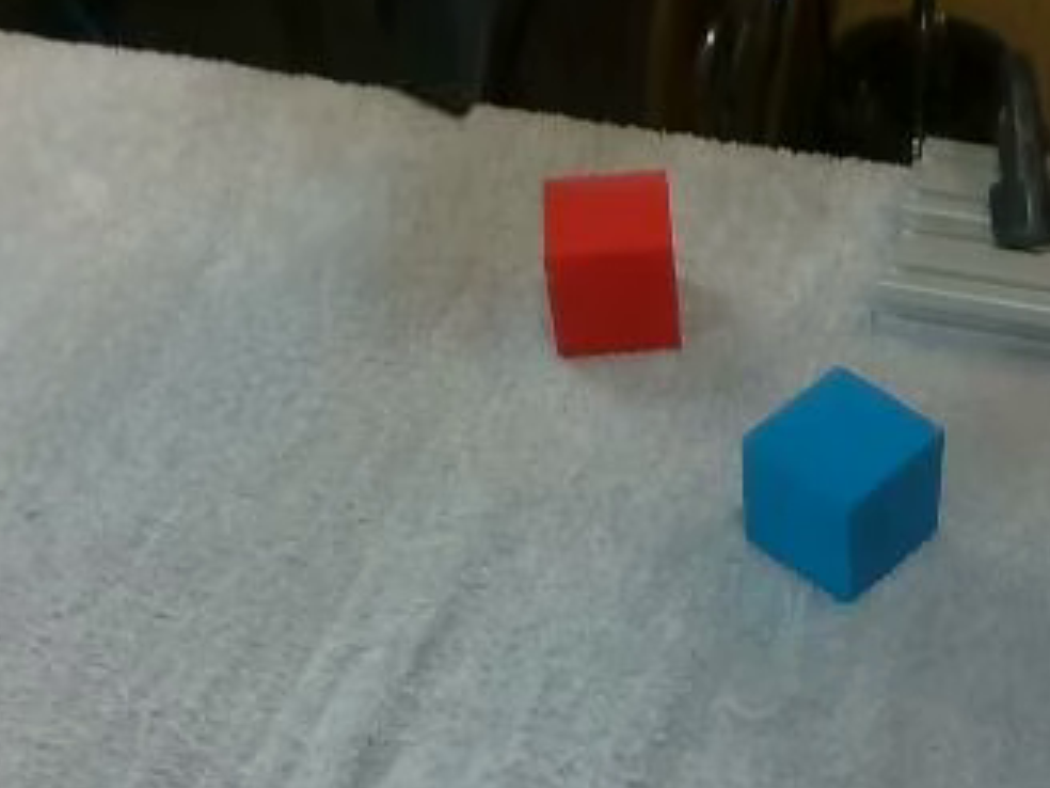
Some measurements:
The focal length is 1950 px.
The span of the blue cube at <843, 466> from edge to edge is 0.054m.
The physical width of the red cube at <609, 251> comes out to 0.037m.
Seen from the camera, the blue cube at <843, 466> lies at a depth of 0.502m.
